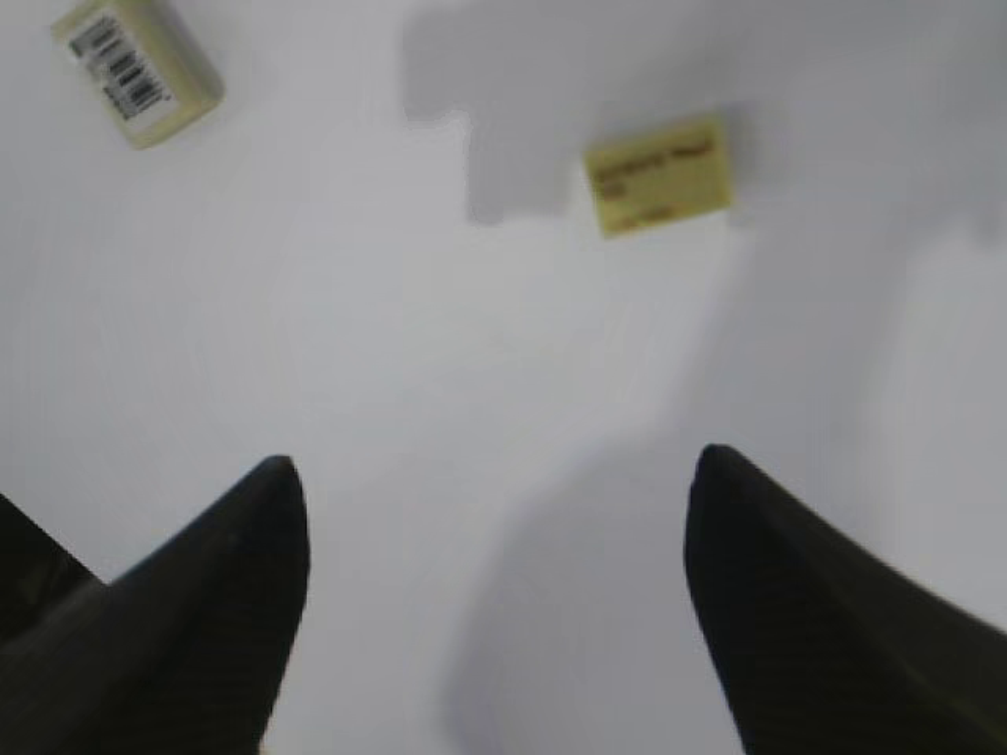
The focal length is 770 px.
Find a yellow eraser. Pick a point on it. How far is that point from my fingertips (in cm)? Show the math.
Where the fingertips would meet: at (499, 510), depth ≈ 12.1 cm
Yellow eraser: at (666, 176), depth ≈ 18.1 cm
Ahead = object depth − fingertip depth = 18.1 − 12.1 = 6.0 cm
Right of the fingertips ≈ 3.8 cm
Down from the fingertips ≈ -6.6 cm
Total distance = √(ahead² + right² + down²) = √(6.0² + 3.8² + (-6.6)²) = 9.7 cm
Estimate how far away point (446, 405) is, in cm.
21.1
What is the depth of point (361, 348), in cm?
20.7
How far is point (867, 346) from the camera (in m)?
0.196
